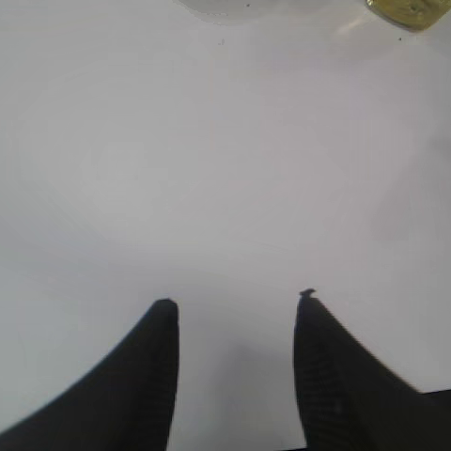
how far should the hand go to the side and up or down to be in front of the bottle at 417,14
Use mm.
right by 131 millimetres and up by 84 millimetres
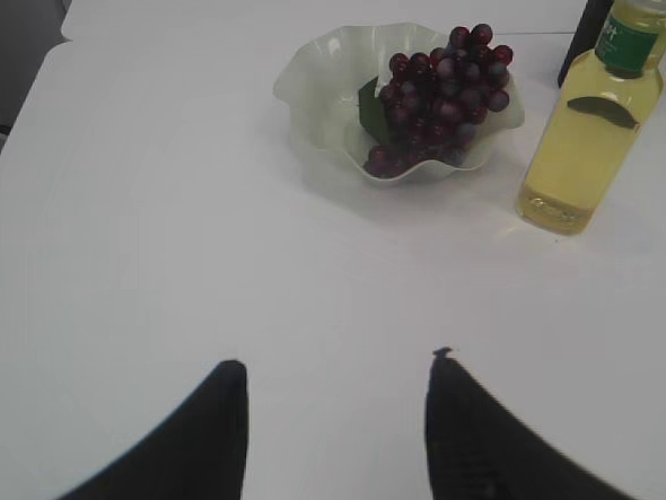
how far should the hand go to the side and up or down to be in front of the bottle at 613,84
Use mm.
right by 178 millimetres and up by 45 millimetres
